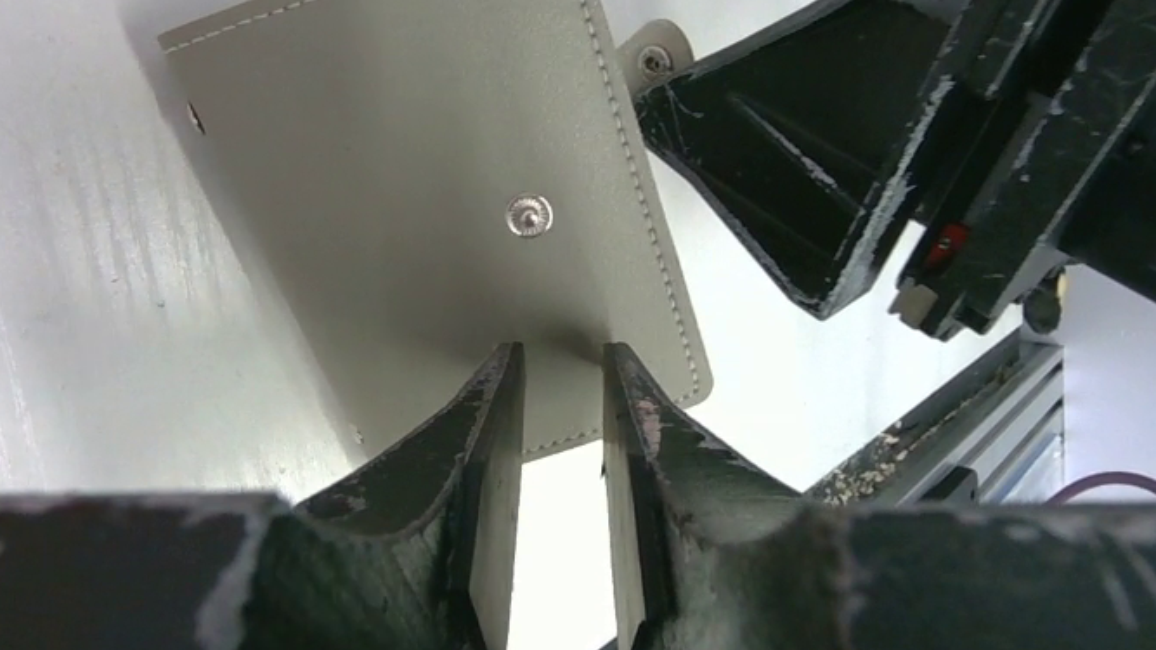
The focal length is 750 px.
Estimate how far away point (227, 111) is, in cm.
13.6
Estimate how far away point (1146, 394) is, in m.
0.546
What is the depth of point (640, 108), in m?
0.192
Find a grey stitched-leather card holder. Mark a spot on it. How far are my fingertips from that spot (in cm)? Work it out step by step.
Where the fingertips would meet: at (561, 359), depth ≈ 14.9 cm
Grey stitched-leather card holder: at (404, 89), depth ≈ 14.0 cm
Forward = object depth − fingertip depth = 14.0 − 14.9 = -0.9 cm
Right of the fingertips ≈ -2.9 cm
Down from the fingertips ≈ -5.2 cm
Distance = √(forward² + right² + down²) = √((-0.9)² + (-2.9)² + (-5.2)²) = 6.0 cm
